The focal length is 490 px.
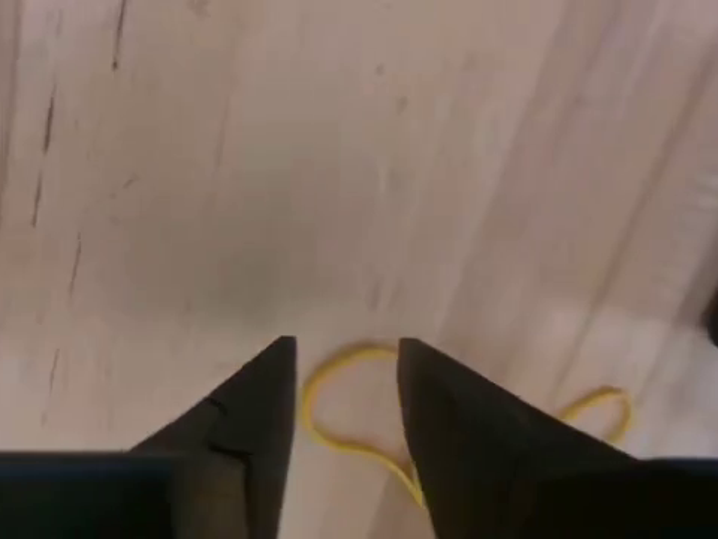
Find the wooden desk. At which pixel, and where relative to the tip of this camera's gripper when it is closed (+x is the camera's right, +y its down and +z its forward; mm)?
(283, 178), offset (-16, -39, -3)

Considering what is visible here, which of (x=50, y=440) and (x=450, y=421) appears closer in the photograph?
(x=450, y=421)

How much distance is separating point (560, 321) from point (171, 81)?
126mm

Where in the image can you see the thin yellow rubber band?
(350, 404)

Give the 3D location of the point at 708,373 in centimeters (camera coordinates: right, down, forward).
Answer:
(12.7, 3.8, 18.9)

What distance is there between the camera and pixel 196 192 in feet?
0.329

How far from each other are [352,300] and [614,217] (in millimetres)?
80

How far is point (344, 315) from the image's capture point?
0.124 meters

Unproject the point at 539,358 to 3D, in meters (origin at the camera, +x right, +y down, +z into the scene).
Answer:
(0.055, 0.027, 0.155)

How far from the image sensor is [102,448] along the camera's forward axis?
0.369 ft

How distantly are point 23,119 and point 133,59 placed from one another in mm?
23

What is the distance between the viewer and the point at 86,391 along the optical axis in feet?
0.348

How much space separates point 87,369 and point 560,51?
0.133 meters

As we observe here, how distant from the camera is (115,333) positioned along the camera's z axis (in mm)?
104

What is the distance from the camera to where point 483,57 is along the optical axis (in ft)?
0.372

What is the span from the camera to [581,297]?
15.2 centimetres

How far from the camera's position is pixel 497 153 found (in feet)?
0.406

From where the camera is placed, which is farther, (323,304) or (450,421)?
(323,304)

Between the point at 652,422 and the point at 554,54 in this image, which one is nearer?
the point at 554,54
